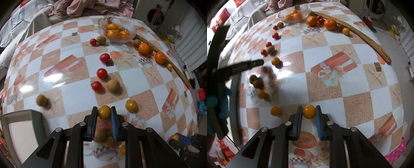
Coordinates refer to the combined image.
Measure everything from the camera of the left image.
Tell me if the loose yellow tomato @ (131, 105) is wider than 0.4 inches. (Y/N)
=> Y
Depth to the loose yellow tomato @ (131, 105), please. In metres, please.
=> 0.14 metres
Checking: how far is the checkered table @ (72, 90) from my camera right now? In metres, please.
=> 0.15 metres
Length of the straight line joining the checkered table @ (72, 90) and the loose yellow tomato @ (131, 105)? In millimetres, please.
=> 119 millimetres
